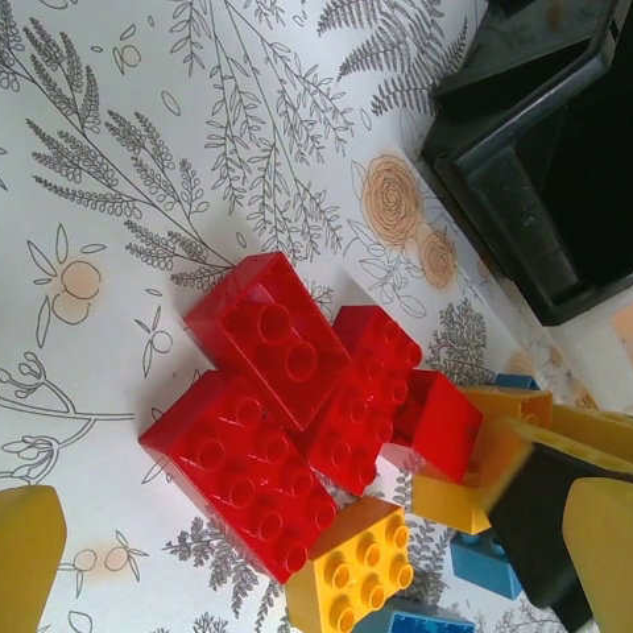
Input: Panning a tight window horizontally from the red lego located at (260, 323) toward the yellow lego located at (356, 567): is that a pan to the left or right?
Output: right
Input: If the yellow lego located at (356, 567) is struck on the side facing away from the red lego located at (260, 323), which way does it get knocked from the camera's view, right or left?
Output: left
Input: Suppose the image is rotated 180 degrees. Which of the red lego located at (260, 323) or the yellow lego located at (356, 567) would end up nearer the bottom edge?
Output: the red lego
